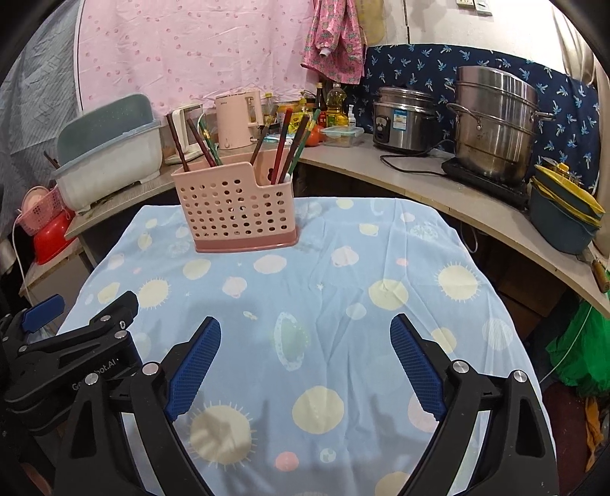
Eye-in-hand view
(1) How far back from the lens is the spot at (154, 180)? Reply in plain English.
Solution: 605 millimeters from the camera.
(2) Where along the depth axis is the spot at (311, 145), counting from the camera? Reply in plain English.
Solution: It's about 867 millimeters away.
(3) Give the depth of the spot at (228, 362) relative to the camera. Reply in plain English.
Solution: The depth is 222 millimeters.
